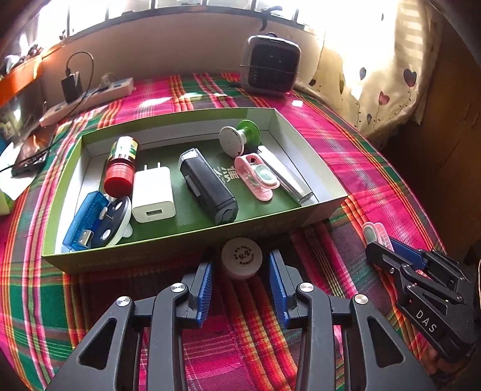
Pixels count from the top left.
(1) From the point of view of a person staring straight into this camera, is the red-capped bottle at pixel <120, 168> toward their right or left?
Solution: right
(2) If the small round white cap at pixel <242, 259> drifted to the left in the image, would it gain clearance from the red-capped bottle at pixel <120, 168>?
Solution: no
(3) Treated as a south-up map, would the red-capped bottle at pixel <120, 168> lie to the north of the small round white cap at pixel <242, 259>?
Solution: no
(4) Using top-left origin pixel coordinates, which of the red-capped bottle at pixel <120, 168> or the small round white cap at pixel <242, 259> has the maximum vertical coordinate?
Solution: the small round white cap
